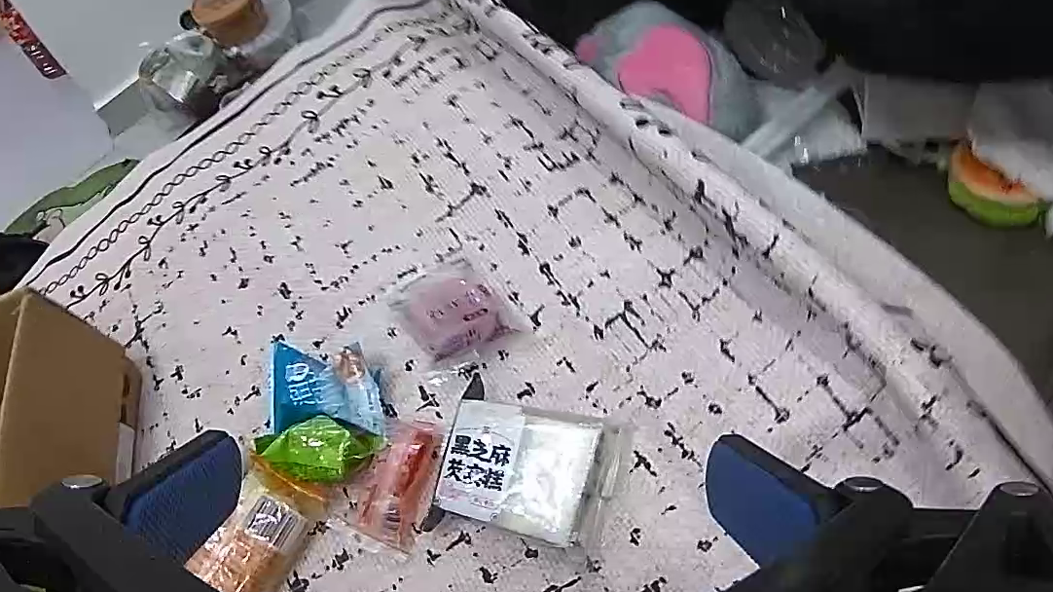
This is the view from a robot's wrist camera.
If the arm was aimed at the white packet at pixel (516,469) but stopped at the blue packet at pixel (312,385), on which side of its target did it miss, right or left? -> left
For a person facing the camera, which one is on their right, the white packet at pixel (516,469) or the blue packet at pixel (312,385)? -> the blue packet
